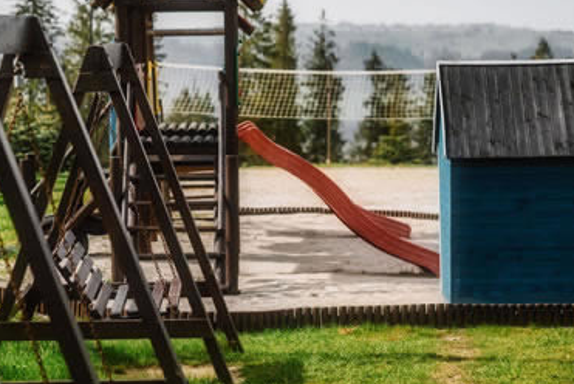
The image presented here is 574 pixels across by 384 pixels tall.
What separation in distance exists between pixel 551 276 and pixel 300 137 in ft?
192

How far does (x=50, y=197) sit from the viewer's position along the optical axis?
6837 millimetres

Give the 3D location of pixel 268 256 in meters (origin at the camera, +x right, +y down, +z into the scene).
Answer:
(-0.27, 0.95, 14.95)

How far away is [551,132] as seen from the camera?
10020 millimetres

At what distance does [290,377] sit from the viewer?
7.35m

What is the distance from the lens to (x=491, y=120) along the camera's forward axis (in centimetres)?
1021

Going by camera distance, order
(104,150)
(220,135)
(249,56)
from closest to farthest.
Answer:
(220,135) < (104,150) < (249,56)

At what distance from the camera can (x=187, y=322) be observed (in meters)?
7.17

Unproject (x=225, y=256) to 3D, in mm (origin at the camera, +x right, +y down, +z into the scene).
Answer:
(-645, 671, 10555)

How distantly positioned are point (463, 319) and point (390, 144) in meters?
54.0

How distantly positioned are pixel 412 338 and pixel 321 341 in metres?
0.83

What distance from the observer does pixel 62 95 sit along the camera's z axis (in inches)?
181

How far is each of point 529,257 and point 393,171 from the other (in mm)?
26680

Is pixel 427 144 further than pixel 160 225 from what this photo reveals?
Yes

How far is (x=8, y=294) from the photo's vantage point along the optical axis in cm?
651

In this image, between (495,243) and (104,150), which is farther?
(104,150)

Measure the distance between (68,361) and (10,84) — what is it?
201 centimetres

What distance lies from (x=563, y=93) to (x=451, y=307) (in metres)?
2.55

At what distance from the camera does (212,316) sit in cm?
898

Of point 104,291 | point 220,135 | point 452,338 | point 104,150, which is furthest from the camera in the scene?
point 104,150

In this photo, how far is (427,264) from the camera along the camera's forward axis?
12810 mm

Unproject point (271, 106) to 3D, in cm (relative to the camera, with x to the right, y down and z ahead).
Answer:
(-78, -436, 5130)

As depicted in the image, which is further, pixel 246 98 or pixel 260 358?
pixel 246 98
